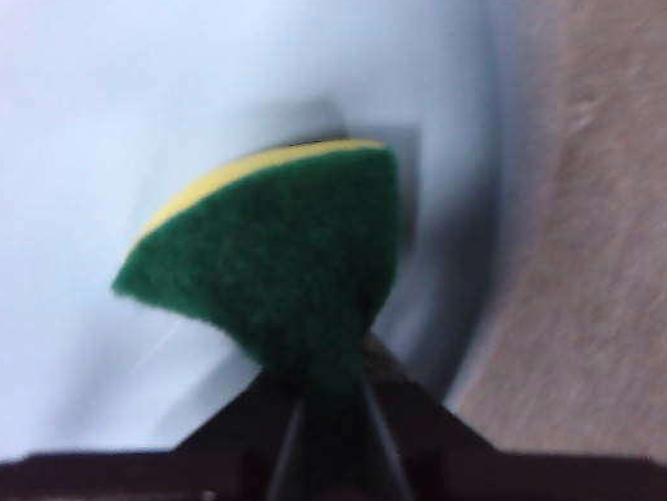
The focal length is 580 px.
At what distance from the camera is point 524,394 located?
240 mm

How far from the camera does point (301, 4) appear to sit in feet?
0.45

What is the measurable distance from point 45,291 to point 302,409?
0.08 metres

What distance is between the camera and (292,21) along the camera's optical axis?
13.7cm

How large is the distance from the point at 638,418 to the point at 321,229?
0.678 feet

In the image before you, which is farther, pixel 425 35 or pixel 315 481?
pixel 425 35

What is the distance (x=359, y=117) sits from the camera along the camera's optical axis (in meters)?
0.14

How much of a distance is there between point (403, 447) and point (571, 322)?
18.6 centimetres

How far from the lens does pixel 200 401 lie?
0.14 m

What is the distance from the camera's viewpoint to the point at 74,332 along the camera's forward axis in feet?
0.47

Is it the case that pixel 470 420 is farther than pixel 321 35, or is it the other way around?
pixel 470 420

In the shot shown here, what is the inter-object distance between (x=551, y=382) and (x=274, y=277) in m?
0.17

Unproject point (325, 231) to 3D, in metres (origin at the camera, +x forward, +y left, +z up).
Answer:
(0.115, 0.002, 0.004)

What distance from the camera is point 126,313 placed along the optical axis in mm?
145

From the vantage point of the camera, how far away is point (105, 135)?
14.2 centimetres

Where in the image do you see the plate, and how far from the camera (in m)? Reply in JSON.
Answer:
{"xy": [103, 90], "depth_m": 0.140}

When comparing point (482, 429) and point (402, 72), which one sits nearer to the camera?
point (402, 72)

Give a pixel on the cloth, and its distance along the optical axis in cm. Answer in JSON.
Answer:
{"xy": [283, 256], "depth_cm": 11.3}

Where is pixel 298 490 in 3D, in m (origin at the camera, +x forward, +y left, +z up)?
(0.091, 0.005, -0.037)
